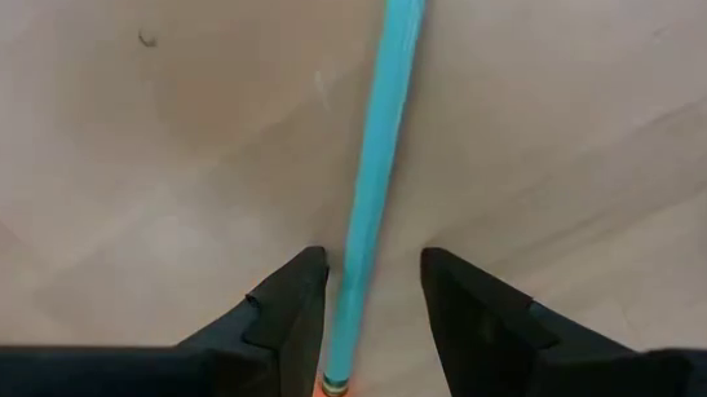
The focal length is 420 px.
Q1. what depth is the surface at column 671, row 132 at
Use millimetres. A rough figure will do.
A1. 94 millimetres

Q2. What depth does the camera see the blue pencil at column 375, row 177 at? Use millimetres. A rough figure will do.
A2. 99 millimetres

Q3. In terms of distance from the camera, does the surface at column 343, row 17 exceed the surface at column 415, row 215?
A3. nope

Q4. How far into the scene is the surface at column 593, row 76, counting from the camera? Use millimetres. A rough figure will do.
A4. 88 millimetres

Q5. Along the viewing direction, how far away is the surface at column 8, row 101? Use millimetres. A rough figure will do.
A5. 91 millimetres

